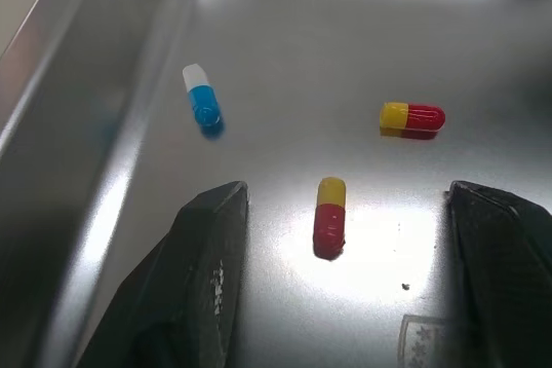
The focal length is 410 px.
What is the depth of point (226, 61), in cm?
12.6
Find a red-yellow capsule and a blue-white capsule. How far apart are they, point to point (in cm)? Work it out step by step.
Red-yellow capsule: pixel (330, 200), depth ≈ 9.7 cm
Blue-white capsule: pixel (205, 108), depth ≈ 11.0 cm
Difference across the image ≈ 4.1 cm
Depth difference = 11.0 - 9.7 = 1.3 cm
Total distance = √(difference across the image² + depth difference²) = √(4.1² + 1.3²) = 4.3 cm
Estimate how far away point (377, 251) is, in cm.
9.8
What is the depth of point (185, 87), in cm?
12.1
